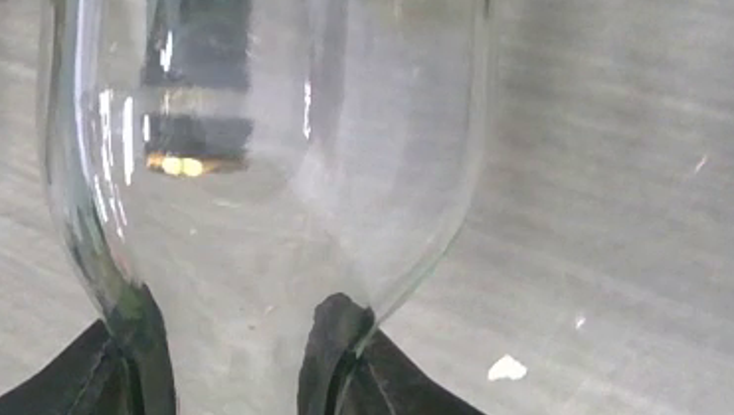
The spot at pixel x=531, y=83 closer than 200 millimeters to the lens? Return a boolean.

False

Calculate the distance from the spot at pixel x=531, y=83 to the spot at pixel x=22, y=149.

208 millimeters

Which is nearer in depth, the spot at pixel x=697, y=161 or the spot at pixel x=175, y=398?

The spot at pixel x=175, y=398

